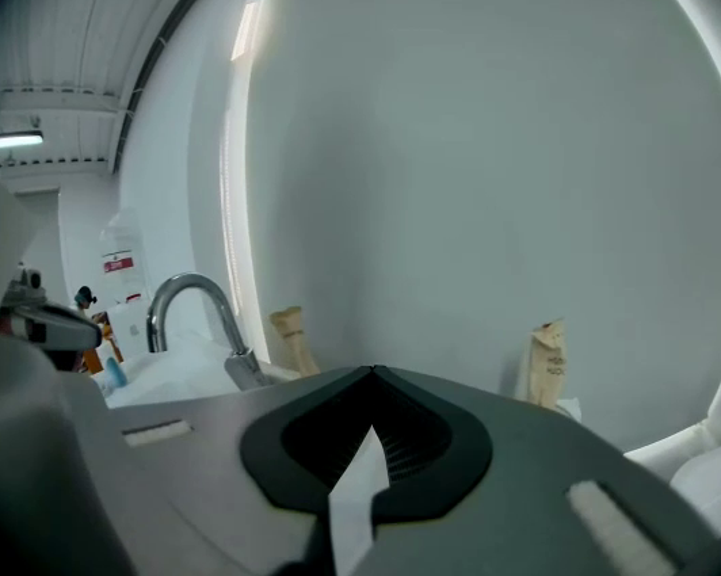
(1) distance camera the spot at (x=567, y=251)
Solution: around 23.4 cm
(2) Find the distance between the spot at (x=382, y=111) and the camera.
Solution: around 30.6 cm
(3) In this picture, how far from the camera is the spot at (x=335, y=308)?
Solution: around 46.6 cm
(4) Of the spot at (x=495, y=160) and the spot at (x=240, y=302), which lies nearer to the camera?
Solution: the spot at (x=495, y=160)
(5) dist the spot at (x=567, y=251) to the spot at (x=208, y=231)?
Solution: around 79.2 cm
